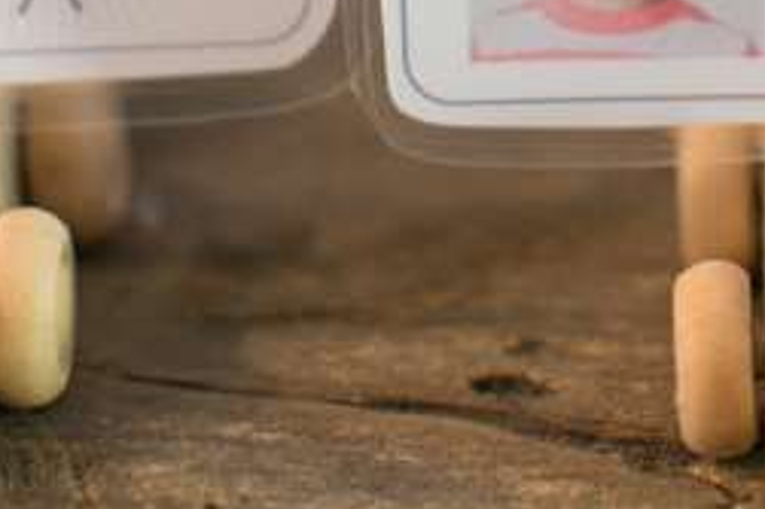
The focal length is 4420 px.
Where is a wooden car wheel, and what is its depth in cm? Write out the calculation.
Location: (25, 309)
Edge pixels: (25, 205), (25, 409)
Span in the image = 409 − 205 = 204 px
Actual span ≈ 1.8 cm
Depth = focal length × actual span ÷ span in the image = 4420 × 1.8 ÷ 204 = 39.0 cm
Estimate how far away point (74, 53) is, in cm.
40.6
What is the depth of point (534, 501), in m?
0.39
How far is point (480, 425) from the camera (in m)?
0.40
